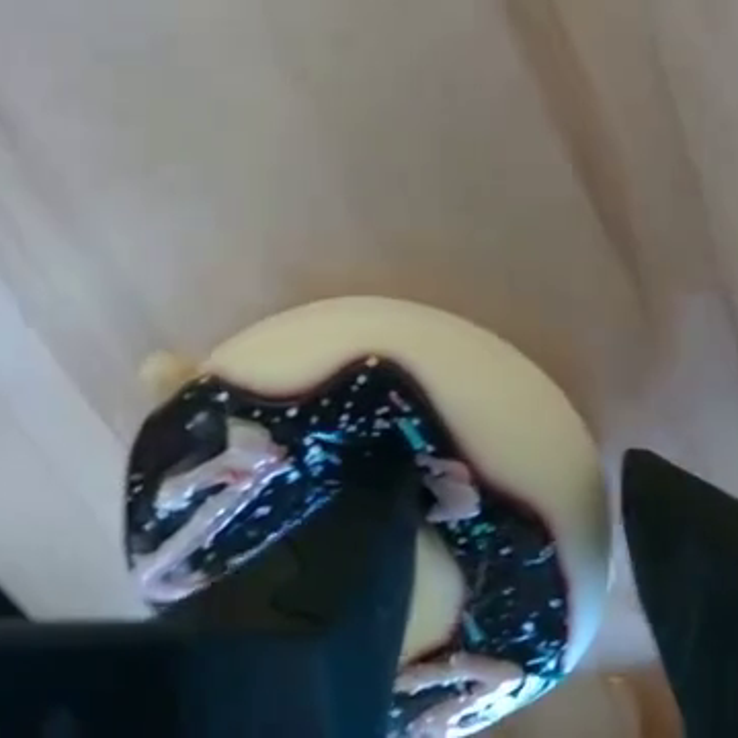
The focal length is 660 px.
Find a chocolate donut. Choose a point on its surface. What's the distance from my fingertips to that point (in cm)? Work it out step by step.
Where the fingertips would meet: at (534, 483), depth ≈ 10.9 cm
Chocolate donut: at (361, 388), depth ≈ 9.2 cm
Forward = object depth − fingertip depth = 9.2 − 10.9 = -1.7 cm
Right of the fingertips ≈ -2.6 cm
Down from the fingertips ≈ -1.6 cm
Distance = √(forward² + right² + down²) = √((-1.7)² + (-2.6)² + (-1.6)²) = 3.5 cm
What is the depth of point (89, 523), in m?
0.157
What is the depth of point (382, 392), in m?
0.092
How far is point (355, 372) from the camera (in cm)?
9.3
